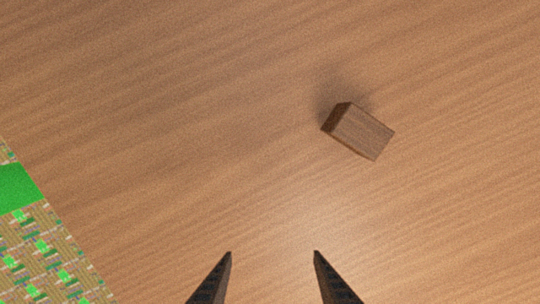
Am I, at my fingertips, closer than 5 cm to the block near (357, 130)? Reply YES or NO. NO
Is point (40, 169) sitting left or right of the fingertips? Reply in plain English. That's left.
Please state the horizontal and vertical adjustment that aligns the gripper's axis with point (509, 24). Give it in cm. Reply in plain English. Shift it 21.6 cm to the right and 18.3 cm up.
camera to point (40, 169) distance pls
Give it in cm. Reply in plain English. I'd say 21.4 cm.
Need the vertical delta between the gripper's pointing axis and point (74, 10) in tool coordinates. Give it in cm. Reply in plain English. I'd say 18.7 cm up.
